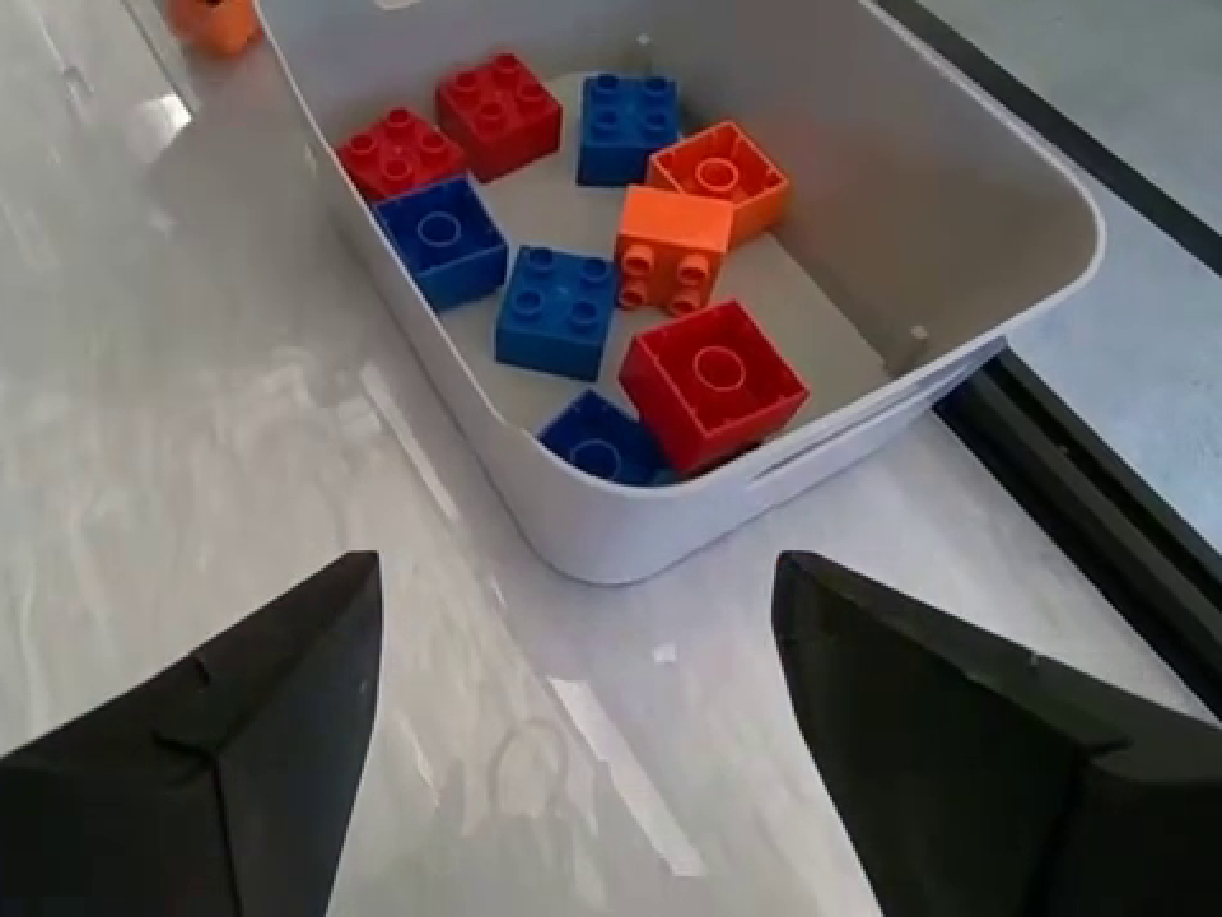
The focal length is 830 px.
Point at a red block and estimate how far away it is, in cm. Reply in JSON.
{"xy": [495, 100], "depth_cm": 27.4}
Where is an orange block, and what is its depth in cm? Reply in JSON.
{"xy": [675, 225], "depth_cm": 23.9}
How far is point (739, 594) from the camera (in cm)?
22.4
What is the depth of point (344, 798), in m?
0.091
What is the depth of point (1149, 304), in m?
1.248
